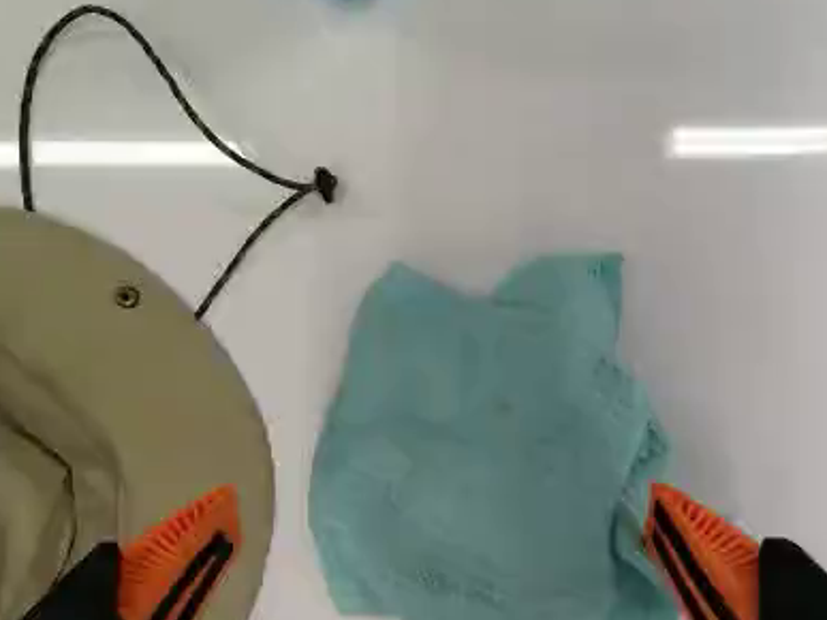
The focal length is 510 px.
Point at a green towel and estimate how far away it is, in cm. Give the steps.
Location: (481, 473)
Edges: (309, 492), (663, 471)
Apparent span = √((663 − 309)² + (492 − 471)²) = 355 px
Actual span ≈ 17.7 cm
Depth = focal length × actual span / apparent span = 510 × 17.7 / 355 = 25.4 cm
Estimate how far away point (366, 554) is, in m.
0.252
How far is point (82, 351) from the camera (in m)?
0.281
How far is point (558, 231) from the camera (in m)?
0.266
